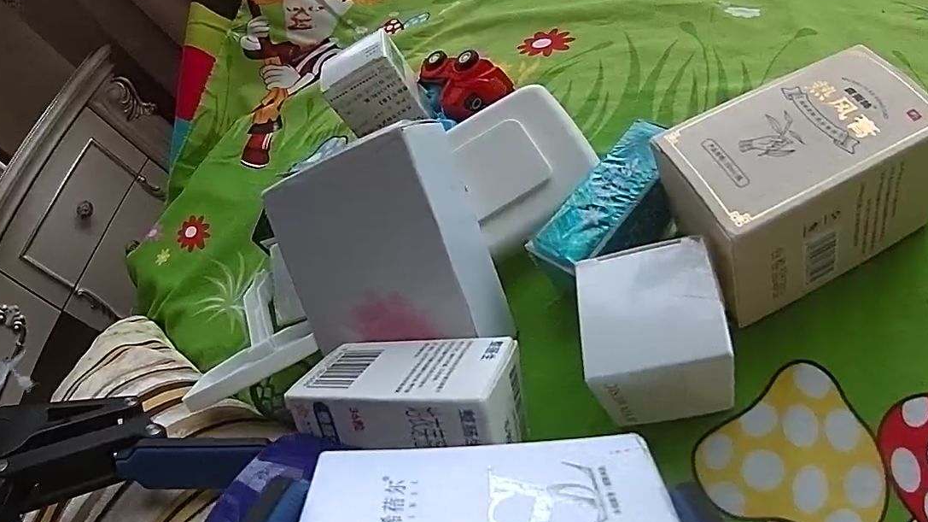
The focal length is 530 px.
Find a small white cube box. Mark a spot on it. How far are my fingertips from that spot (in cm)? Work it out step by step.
Where the fingertips would meet: at (491, 484), depth: about 12.9 cm
Small white cube box: at (651, 312), depth: about 13.7 cm
Ahead = object depth - fingertip depth = 13.7 - 12.9 = 0.8 cm
Right of the fingertips: about 4.3 cm
Down from the fingertips: about -4.4 cm
Distance = sqrt(ahead^2 + right^2 + down^2) = sqrt(0.8^2 + 4.3^2 + (-4.4)^2) = 6.2 cm
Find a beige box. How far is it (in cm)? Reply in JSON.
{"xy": [803, 177], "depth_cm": 12.1}
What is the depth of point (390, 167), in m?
0.159
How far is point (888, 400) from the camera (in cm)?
13.0
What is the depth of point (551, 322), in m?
0.201
